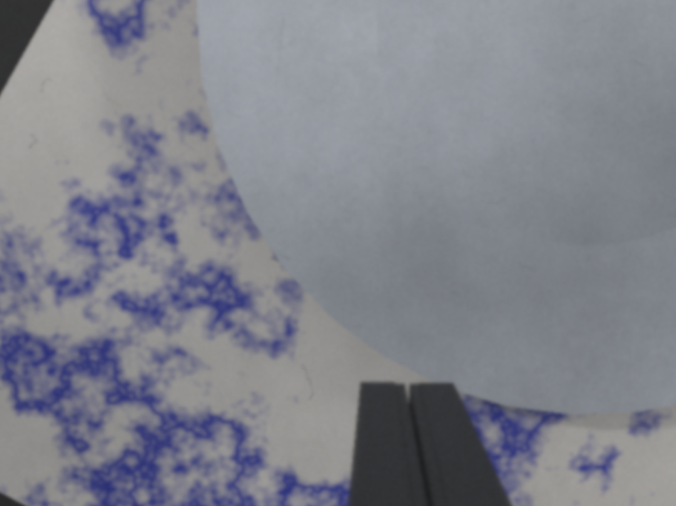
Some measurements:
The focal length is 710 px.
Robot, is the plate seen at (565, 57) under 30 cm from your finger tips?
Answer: yes
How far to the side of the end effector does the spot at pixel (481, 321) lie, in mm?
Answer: 29 mm to the right
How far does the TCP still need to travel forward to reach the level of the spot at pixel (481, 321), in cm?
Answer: about 8.9 cm
